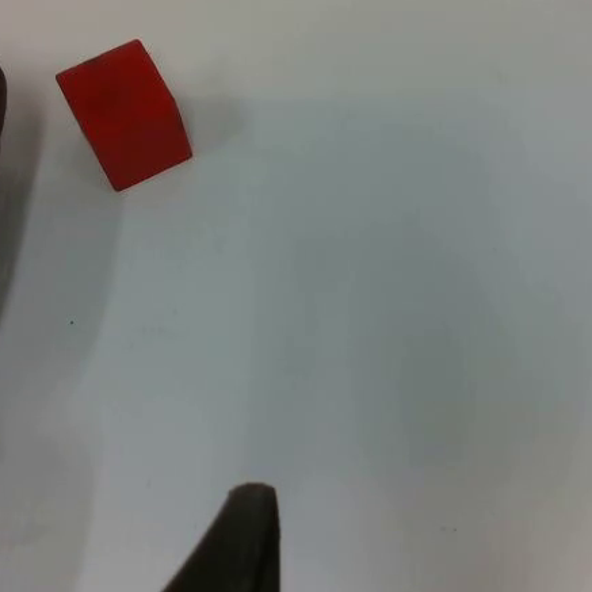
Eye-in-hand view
Q: Set the gripper width for the red cube near 125,114: how wide is it in cm?
A: The span of the red cube near 125,114 from edge to edge is 4.8 centimeters.
Q: What distance separates the red cube near 125,114 from the camera in cm?
A: From the viewpoint of this photo, the red cube near 125,114 is 42.3 centimeters away.
